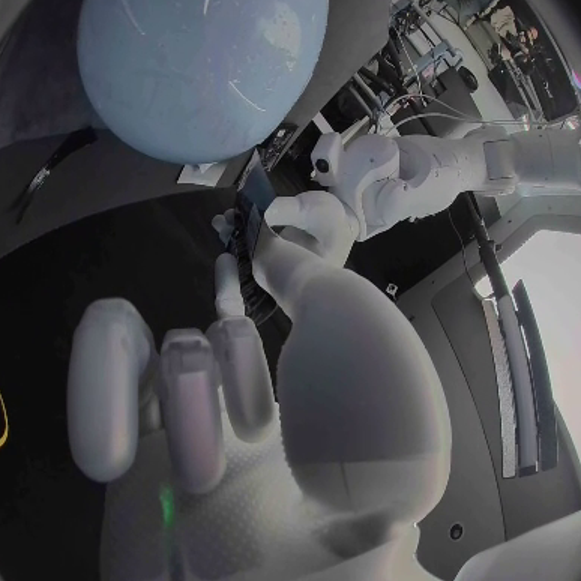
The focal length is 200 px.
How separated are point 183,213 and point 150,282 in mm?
351

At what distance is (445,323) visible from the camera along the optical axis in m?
1.733

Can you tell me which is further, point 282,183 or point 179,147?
point 282,183

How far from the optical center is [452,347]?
4.872 feet

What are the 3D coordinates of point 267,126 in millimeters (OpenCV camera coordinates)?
(-14, -88, 120)

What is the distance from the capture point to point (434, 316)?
6.340 ft

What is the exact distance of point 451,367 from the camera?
4.527 feet

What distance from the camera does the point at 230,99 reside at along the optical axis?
0.280 feet

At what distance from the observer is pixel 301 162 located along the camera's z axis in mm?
2688

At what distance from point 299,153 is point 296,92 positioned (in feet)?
9.331

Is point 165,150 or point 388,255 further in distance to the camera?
point 388,255

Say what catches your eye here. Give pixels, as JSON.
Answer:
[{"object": "balloon", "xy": [207, 48]}, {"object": "packet", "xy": [237, 230]}]

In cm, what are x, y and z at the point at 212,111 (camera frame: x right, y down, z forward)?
(-4.0, -7.7, 8.7)

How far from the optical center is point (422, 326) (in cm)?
200.8

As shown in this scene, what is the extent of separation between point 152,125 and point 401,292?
314.9 cm

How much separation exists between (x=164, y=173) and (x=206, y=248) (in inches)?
21.67

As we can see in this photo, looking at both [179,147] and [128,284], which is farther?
[128,284]

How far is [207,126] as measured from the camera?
94mm
